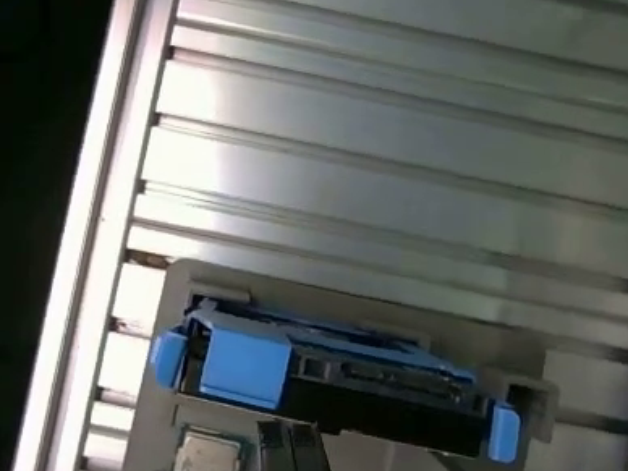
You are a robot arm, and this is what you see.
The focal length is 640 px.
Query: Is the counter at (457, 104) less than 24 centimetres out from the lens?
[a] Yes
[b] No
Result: [b]
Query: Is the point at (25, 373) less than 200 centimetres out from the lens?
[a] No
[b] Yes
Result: [b]
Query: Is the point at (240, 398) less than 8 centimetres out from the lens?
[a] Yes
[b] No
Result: [b]
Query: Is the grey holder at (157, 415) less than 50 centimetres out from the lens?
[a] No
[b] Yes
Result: [b]
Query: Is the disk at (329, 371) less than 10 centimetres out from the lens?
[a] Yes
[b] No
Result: [b]
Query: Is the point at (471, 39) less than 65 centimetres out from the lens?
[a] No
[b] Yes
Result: [b]
